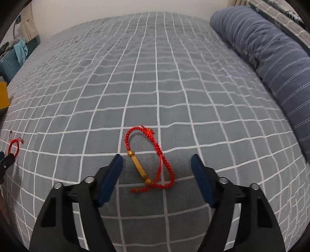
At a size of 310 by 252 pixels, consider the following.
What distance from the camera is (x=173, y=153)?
0.138 m

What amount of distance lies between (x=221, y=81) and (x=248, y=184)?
22.5 cm

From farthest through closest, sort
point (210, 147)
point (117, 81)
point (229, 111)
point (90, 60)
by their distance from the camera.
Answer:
1. point (90, 60)
2. point (117, 81)
3. point (229, 111)
4. point (210, 147)

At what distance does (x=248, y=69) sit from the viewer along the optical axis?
32.0 centimetres

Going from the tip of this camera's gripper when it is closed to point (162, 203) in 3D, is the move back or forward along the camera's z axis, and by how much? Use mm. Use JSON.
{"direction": "back", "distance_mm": 25}

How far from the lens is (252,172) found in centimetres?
12.0

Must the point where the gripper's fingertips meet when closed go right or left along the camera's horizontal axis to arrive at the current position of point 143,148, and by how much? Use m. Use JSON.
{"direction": "left", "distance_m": 0.018}

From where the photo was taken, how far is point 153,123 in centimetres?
16.2

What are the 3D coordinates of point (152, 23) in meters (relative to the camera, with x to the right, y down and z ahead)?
(-0.029, -0.541, 0.461)

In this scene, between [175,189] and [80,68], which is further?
[80,68]

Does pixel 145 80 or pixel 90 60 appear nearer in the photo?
pixel 145 80

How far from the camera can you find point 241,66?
0.317m

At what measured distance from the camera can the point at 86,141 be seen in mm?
137

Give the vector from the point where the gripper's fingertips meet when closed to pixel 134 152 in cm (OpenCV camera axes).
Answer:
(-2.9, -0.6, 0.3)

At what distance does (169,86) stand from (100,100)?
0.127 m

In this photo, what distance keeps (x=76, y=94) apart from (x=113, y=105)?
0.097 metres

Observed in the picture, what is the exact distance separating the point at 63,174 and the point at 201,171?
161 mm

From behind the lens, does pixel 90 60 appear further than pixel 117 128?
Yes

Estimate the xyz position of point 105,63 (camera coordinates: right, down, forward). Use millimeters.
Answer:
(-137, -162, 258)

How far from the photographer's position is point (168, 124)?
0.163 metres

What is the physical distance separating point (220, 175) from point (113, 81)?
243 millimetres

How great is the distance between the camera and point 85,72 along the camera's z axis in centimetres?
23.6

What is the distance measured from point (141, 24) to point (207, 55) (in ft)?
1.369

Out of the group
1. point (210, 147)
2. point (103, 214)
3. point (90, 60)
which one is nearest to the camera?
point (103, 214)

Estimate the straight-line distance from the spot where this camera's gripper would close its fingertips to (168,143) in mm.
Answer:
26

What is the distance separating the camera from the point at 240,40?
0.321 m

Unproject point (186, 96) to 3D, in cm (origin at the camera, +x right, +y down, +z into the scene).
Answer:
(4.8, -5.1, 19.9)
